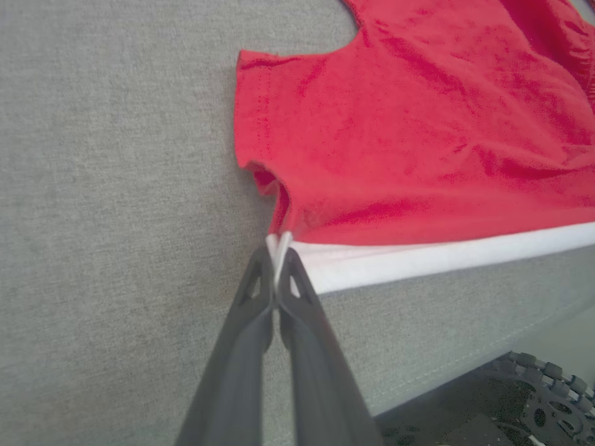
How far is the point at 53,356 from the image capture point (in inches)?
4.37

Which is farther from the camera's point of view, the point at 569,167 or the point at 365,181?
the point at 569,167

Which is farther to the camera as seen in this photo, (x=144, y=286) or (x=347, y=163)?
(x=347, y=163)

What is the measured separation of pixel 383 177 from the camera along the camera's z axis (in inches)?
7.01

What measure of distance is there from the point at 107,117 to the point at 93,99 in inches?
0.42

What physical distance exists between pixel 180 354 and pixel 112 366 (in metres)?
0.03

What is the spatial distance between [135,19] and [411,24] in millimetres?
171

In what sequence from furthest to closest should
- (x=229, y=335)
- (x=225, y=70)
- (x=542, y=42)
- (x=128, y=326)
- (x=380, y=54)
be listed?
1. (x=542, y=42)
2. (x=380, y=54)
3. (x=225, y=70)
4. (x=128, y=326)
5. (x=229, y=335)

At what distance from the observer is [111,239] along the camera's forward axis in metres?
0.13

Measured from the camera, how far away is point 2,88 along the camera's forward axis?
0.414 ft

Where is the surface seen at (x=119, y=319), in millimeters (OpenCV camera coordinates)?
(-72, 39, 122)

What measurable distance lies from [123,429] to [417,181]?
0.18m

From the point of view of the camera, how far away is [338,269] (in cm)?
13.7

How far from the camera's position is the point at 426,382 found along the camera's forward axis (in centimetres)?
17.4

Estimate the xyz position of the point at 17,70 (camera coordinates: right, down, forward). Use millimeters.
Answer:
(-123, -68, 130)

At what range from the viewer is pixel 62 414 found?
0.11 metres

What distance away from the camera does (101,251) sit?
0.12 m

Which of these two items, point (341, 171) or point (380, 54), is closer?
point (341, 171)

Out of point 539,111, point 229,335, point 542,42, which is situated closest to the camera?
point 229,335

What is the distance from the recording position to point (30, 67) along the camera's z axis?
0.13m

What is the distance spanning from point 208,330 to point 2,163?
0.11 meters

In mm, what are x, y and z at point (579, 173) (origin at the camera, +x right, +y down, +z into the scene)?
(195, -34, 225)

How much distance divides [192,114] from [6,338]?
12.0cm
